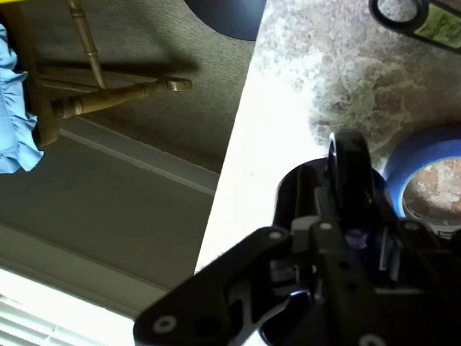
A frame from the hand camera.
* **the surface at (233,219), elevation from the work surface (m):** 0.000
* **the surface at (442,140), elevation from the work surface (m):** 0.023
